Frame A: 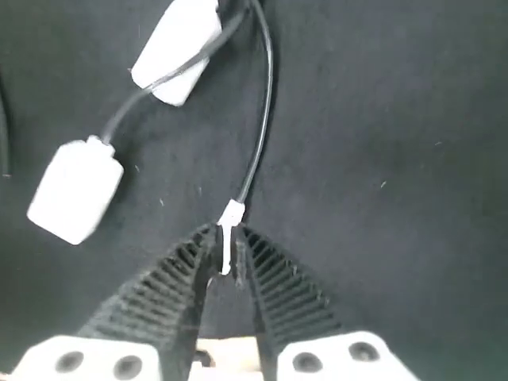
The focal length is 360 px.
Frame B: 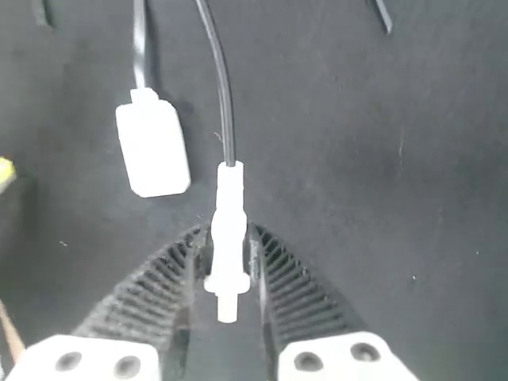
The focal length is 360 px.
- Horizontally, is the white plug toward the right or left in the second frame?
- Left
